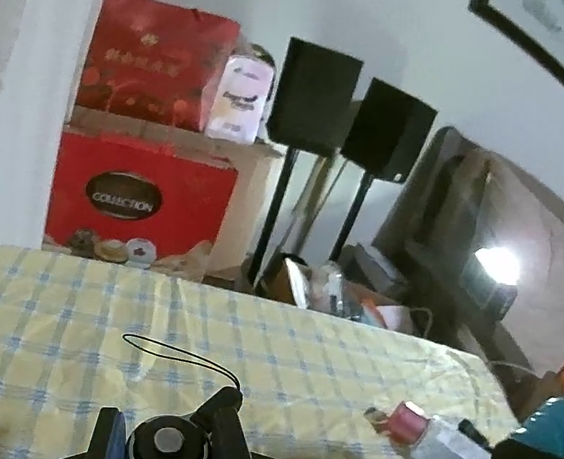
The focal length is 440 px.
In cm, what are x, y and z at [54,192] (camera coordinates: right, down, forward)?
(-33.3, -6.5, 59.8)

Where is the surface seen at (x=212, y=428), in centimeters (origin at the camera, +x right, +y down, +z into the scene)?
(-1.6, 5.0, 10.3)

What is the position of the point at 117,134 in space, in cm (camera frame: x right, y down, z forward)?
(-24.6, -15.4, 64.1)

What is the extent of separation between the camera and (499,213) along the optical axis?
106.8cm

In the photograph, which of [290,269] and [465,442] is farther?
[290,269]

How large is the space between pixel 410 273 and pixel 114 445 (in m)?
1.105

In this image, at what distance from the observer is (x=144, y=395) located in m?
0.258

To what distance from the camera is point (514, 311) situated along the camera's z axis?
3.364ft

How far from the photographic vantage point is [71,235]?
2.069ft

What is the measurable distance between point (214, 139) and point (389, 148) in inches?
17.44

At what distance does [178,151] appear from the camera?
0.669 metres

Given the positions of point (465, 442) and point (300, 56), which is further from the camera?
point (300, 56)

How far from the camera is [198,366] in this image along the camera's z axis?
310 mm

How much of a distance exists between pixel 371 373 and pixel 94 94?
565 mm

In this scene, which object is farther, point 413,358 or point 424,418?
point 413,358

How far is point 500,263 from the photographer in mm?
859

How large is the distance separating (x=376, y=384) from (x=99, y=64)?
59.4 cm

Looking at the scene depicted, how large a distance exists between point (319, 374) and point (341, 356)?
0.052 m

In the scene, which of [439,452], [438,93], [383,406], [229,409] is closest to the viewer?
[229,409]

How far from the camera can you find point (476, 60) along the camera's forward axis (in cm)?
119.2

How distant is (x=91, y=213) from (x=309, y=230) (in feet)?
2.465

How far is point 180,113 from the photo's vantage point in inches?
27.38

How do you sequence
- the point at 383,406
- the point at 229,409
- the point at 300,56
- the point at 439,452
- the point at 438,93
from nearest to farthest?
the point at 229,409, the point at 439,452, the point at 383,406, the point at 300,56, the point at 438,93
